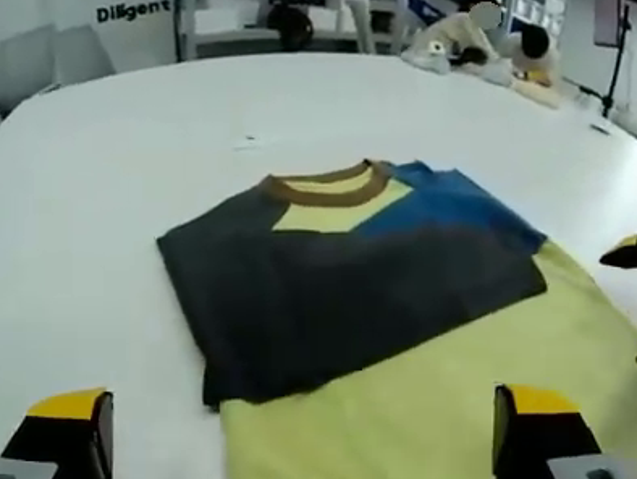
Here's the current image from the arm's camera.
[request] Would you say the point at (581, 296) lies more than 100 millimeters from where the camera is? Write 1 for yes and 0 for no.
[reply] 1
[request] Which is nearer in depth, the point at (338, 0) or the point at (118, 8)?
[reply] point at (118, 8)
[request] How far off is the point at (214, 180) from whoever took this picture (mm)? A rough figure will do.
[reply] 335
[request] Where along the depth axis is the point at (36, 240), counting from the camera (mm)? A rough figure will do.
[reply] 240
